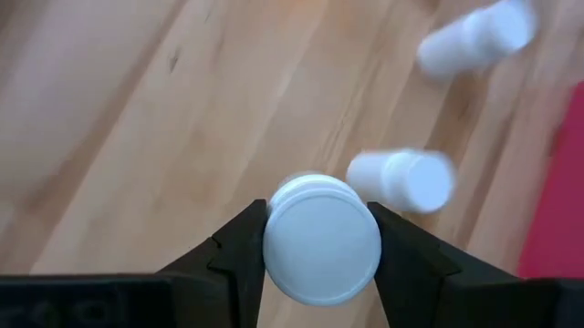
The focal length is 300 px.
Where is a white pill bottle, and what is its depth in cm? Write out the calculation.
Position in the image: (321, 239)
Edges: (264, 239), (380, 239)
Apparent span = 380 − 264 = 116 px
True span ≈ 3.5 cm
Distance = focal length × true span ÷ apparent span = 300 × 3.5 ÷ 116 = 9.1 cm
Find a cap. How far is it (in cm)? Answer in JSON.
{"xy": [273, 272], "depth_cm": 8.6}
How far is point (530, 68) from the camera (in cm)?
30.5
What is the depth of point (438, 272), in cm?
6.2
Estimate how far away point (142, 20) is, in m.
0.19
